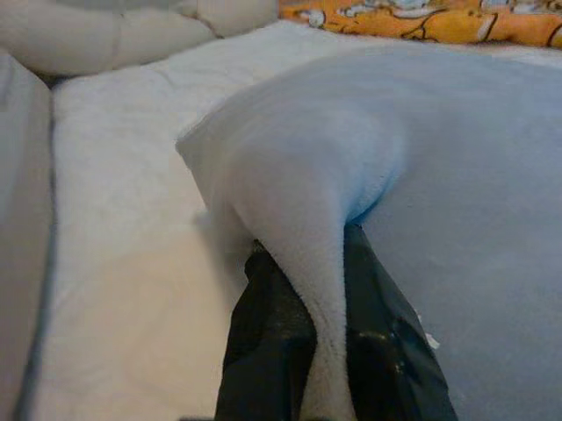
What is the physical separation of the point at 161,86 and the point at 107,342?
0.594 metres

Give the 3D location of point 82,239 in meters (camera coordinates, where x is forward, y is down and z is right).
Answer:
(0.395, 0.031, -0.224)

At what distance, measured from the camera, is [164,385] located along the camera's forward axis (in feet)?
0.867

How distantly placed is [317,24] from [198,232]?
78.8 centimetres

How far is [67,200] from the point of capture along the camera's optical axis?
455mm

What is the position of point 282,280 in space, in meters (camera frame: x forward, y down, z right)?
(0.065, 0.012, 0.000)

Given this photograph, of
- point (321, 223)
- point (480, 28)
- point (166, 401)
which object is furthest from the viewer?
point (480, 28)

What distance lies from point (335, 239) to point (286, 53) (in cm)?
84.0

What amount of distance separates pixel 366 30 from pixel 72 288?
835mm

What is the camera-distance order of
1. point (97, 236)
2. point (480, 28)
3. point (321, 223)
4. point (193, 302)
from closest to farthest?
point (321, 223) → point (193, 302) → point (97, 236) → point (480, 28)

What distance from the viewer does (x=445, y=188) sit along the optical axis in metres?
0.110

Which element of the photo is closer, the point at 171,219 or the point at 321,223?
the point at 321,223

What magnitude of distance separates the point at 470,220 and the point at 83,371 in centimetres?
29.7

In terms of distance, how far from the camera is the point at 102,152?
0.546 m

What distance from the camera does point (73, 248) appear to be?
0.384 metres

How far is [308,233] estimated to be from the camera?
0.215 ft

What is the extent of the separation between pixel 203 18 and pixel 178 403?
967 mm

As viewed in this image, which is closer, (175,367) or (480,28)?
(175,367)

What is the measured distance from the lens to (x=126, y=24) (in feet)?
2.851

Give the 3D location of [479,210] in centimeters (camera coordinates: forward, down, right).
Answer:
(10.6, 0.0, 5.8)

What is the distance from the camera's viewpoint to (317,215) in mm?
67

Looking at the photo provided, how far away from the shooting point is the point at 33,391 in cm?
26.4

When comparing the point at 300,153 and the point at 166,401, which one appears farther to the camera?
the point at 166,401
